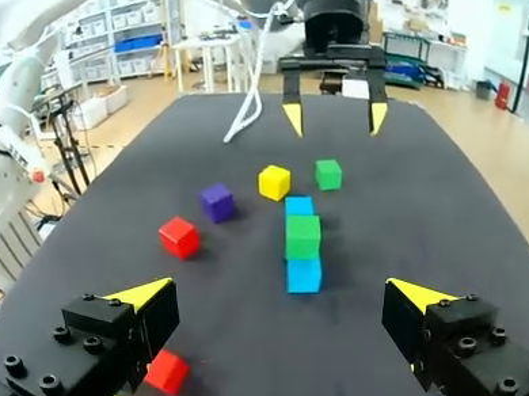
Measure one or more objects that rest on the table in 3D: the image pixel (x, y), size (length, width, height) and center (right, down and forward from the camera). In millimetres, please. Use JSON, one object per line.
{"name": "blue cube", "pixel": [304, 275], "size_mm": [31, 16, 29], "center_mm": [36, 76, 260]}
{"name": "red cube", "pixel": [178, 236], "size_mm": [35, 30, 30], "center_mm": [-92, 48, 303]}

